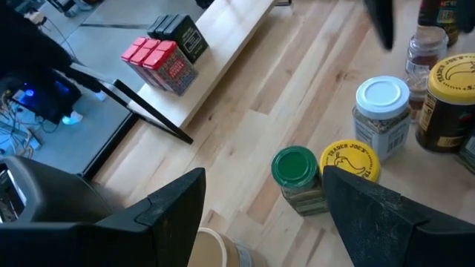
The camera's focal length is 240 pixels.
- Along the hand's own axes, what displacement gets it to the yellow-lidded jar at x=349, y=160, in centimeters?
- Right 8.5 centimeters, down 3.6 centimeters, forward 9.2 centimeters
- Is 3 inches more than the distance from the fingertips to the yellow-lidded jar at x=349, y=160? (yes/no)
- No
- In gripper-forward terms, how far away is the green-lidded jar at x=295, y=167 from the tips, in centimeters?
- 10.9 centimeters
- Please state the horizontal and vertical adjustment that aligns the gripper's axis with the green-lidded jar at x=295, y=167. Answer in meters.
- Right 0.043 meters, down 0.051 meters
